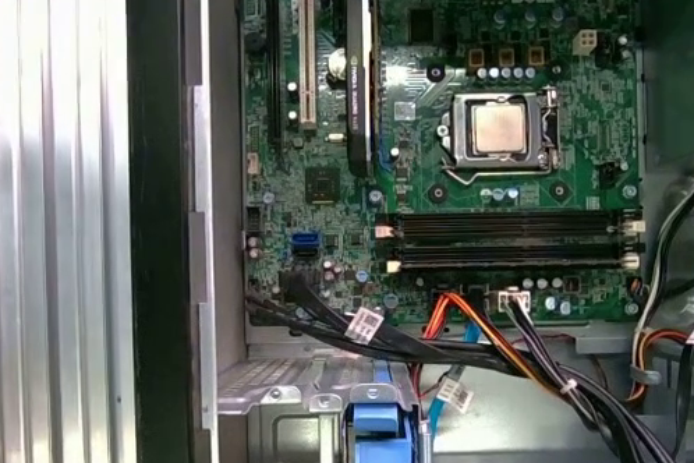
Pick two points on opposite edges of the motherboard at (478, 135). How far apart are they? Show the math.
Real size ≈ 24.6 cm
Opposite edges: (244, 135), (640, 135)
Size in the image = 640 - 244 = 396 px
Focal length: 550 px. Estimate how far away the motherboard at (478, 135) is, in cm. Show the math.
Distance = focal length * real size / size in the image = 550 * 24.6 / 396 = 34.2 cm
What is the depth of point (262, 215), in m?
0.333
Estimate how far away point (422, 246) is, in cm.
33.4
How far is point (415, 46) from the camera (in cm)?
34.1
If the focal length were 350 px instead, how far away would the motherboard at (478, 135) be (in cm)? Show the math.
Distance = focal length * real size / size in the image = 350 * 24.6 / 396 = 21.7 cm
